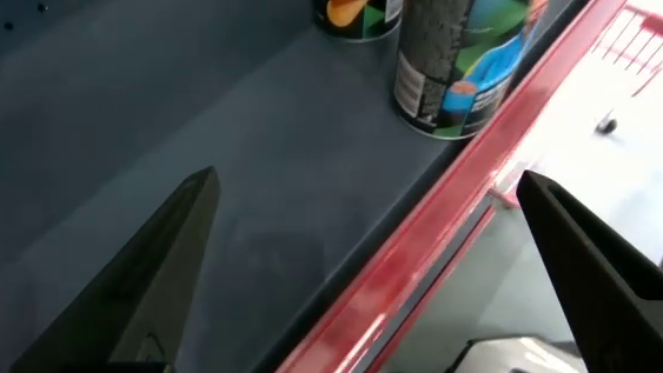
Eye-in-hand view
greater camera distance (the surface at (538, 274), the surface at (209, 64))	the surface at (538, 274)
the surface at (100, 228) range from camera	0.212 m
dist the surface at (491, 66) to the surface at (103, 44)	0.270 m
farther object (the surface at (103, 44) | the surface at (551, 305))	the surface at (551, 305)
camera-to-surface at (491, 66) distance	0.191 m
